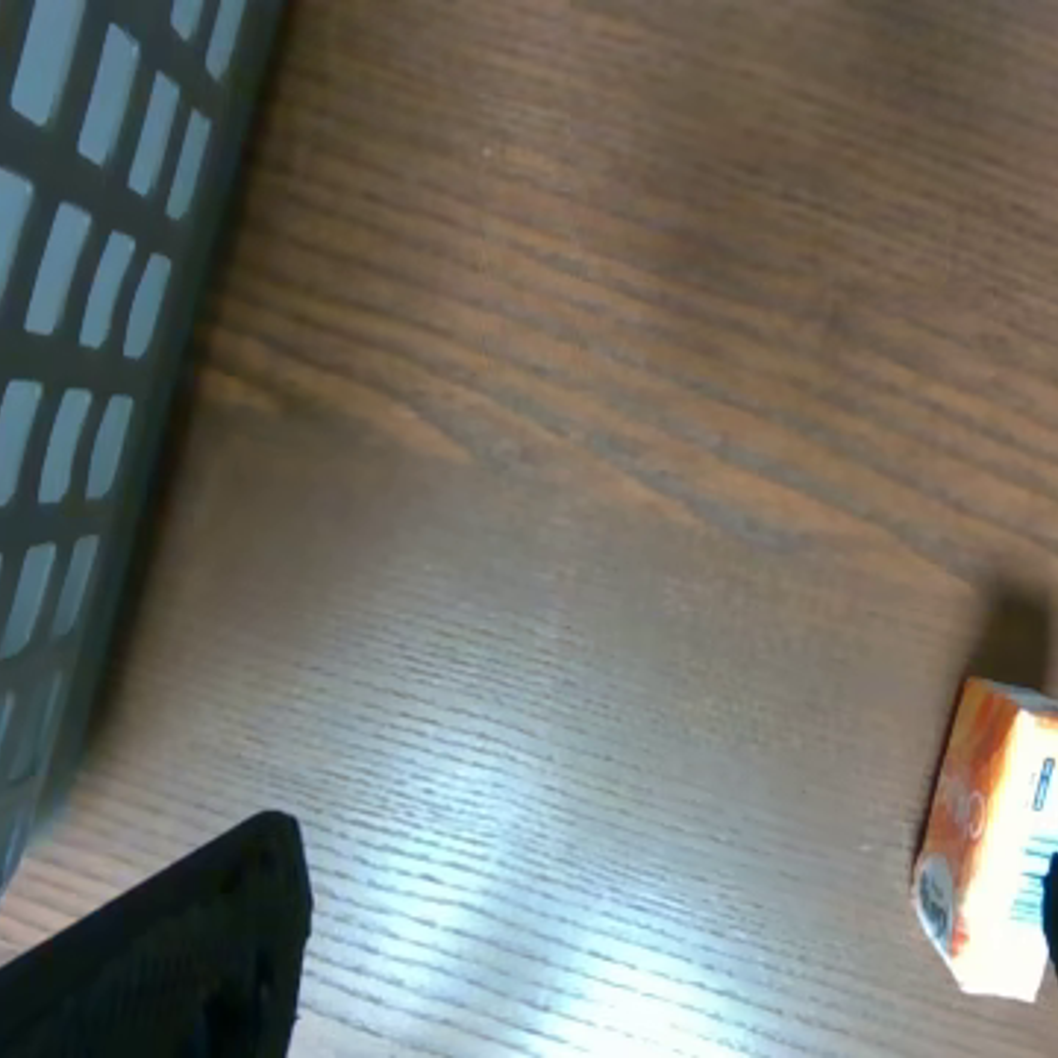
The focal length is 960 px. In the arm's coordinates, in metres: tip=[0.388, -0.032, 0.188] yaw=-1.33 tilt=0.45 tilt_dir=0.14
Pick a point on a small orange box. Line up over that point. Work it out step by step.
Small orange box: at (1021, 762)
Where the gripper would land: (636, 636)
Gap right in the image ≈ 0.099 m
Gap up in the image ≈ -0.026 m
Image right, in the arm's axes = (cos(yaw), sin(yaw)) = (cos(-1.33), sin(-1.33)) = (0.238, -0.971)
Image up, in the arm's axes = (-sin(yaw), cos(yaw)) = (0.971, 0.238)
Move = gap right × image right + gap up × image up = 0.099 × (0.238, -0.971) + (-0.026) × (0.971, 0.238) = (-0.002, -0.102) m
New position = tip + move = (0.388, -0.032) + (-0.002, -0.102) = (0.386, -0.134) m
Distance to move = √((-0.002)² + (-0.102)²) = 0.102 m
Lined up before the move (within 0.02 m)? 0.102 ≥ 0.02, so no
